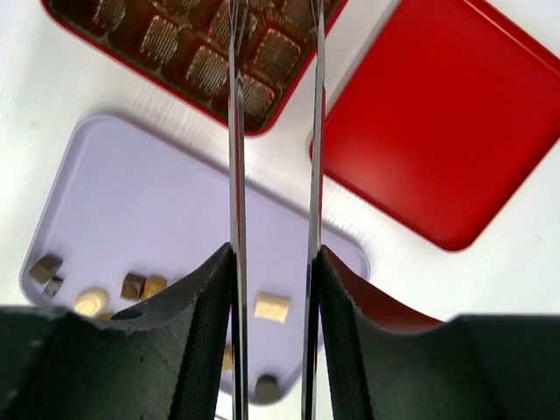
Depth comparison of point (479, 381) and point (31, 302): the farther is point (31, 302).
Between point (388, 305) and point (260, 374), the more distant from the lens is point (260, 374).
When point (194, 284) and point (525, 235) are compared by distance to the camera, the closer is point (194, 284).
Relative to the camera, point (55, 167) sits at a depth of 13 inches.
The distance of point (388, 305) from point (55, 167) is about 13 inches.
The actual distance between point (479, 381) and point (260, 374) is close to 15 inches.
